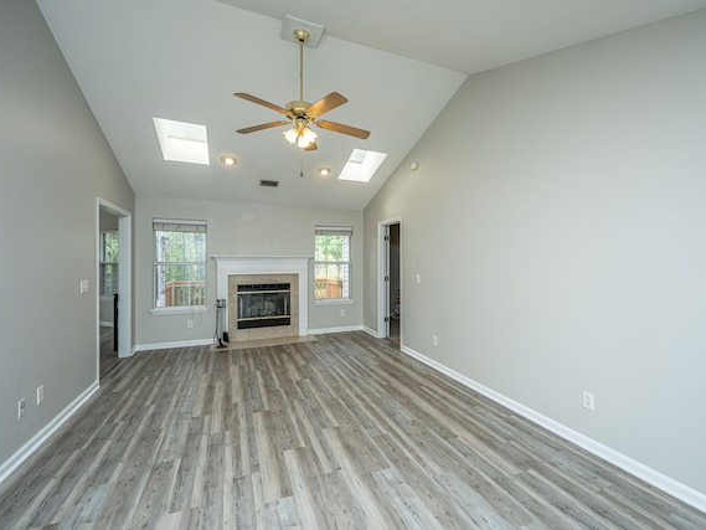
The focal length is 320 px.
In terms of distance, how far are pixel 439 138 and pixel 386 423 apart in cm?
336

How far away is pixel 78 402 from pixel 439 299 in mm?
3929

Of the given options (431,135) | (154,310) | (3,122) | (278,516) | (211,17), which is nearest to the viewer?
(278,516)

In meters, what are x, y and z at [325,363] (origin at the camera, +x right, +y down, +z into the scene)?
(-0.36, 1.36, 4.42)

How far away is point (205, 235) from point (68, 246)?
8.21 feet

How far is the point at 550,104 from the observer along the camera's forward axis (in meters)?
2.58

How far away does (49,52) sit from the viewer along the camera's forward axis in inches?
107

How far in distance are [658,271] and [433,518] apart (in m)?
2.04

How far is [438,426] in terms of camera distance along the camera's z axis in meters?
2.68

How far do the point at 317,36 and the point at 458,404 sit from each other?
3655 mm

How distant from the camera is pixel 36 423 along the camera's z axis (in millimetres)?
2534

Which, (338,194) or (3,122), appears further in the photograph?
(338,194)

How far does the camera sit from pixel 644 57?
1970mm

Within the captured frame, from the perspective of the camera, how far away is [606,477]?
6.56 feet

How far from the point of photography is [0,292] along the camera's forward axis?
2.16 m

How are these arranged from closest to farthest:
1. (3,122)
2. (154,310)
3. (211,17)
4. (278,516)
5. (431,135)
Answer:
(278,516) < (3,122) < (211,17) < (431,135) < (154,310)

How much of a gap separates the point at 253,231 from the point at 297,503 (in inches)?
179

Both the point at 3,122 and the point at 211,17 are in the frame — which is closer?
the point at 3,122

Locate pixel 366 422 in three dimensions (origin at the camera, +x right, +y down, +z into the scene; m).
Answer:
(0.13, 1.39, 2.78)

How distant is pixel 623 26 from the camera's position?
203 centimetres

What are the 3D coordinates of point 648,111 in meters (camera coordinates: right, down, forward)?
(1.94, -1.01, 1.96)

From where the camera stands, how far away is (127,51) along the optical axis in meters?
2.97

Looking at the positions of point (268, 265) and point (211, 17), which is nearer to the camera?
point (211, 17)
